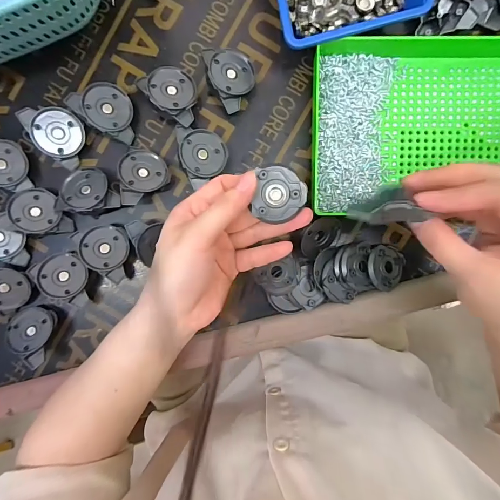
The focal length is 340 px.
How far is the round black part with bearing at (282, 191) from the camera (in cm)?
23.9
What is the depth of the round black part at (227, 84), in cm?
30.5
